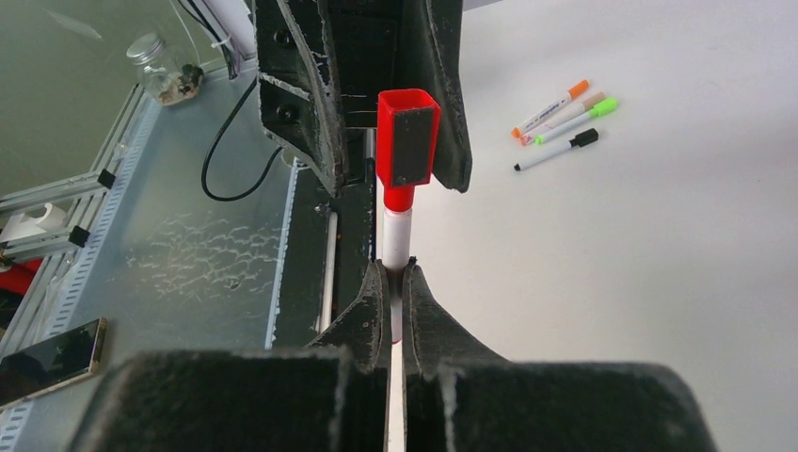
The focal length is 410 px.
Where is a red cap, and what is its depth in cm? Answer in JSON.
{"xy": [408, 110], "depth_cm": 9.6}
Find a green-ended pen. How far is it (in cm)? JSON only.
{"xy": [605, 107], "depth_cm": 49.5}
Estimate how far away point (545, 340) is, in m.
0.384
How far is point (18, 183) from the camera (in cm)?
115.2
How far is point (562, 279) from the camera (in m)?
0.409
